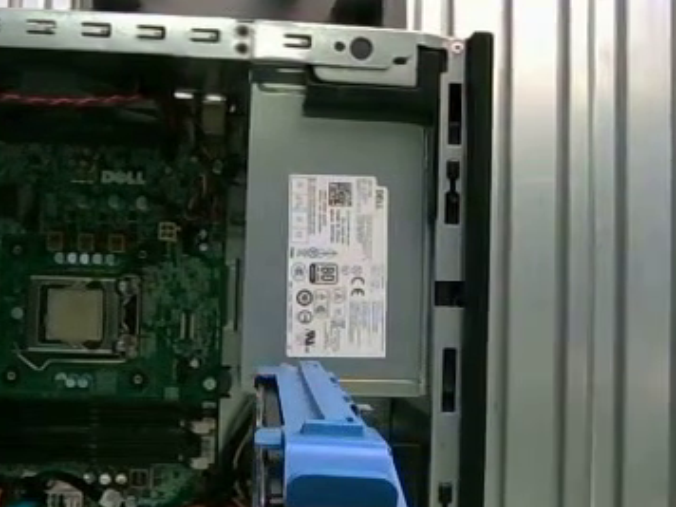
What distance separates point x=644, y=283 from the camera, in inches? approx. 20.1 inches
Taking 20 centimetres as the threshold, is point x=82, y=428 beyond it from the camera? yes
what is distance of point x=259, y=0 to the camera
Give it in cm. approx. 47.3 centimetres
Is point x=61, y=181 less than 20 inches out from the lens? yes
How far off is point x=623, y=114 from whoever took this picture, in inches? approx. 20.3 inches
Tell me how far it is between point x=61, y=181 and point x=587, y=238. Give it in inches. approx. 13.3 inches
